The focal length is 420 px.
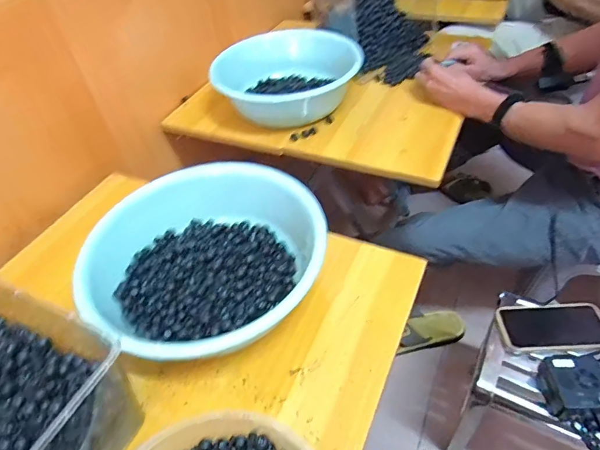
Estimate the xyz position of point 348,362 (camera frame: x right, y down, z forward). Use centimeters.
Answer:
(5.9, 16.5, 50.3)

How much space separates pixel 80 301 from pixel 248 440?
0.244 meters

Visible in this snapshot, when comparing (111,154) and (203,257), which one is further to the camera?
(111,154)

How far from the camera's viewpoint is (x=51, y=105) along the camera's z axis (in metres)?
0.714

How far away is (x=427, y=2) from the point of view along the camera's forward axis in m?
1.272

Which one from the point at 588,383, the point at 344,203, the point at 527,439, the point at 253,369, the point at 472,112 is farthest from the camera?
the point at 344,203

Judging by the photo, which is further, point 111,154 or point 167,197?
point 111,154

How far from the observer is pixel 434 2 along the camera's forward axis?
1256mm

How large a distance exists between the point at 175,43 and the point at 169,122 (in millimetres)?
177

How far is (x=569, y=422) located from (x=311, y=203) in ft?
1.602

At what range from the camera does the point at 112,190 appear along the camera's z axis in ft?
2.551

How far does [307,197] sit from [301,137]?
28.0 centimetres

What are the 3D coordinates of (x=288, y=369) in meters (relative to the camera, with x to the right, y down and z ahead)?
(-0.013, 0.171, 0.496)

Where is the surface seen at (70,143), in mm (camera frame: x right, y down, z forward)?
(-413, -146, 755)

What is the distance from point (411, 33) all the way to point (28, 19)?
817mm

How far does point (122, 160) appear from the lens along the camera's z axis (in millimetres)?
846

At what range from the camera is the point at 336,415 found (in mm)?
455

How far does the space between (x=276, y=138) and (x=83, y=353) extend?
52.1 cm

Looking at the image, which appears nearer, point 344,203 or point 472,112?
point 472,112

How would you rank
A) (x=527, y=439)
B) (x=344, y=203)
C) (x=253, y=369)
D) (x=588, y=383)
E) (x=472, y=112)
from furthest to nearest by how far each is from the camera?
1. (x=344, y=203)
2. (x=527, y=439)
3. (x=472, y=112)
4. (x=588, y=383)
5. (x=253, y=369)

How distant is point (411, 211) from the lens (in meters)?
1.342

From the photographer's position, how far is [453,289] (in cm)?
104.1

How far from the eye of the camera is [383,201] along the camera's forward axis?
1360 millimetres
